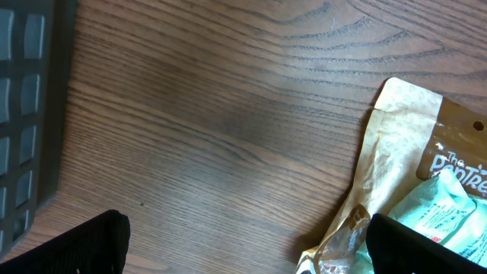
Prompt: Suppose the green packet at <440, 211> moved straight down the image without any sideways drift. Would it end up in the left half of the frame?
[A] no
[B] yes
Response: A

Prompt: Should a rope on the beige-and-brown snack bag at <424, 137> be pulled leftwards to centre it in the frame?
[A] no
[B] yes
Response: B

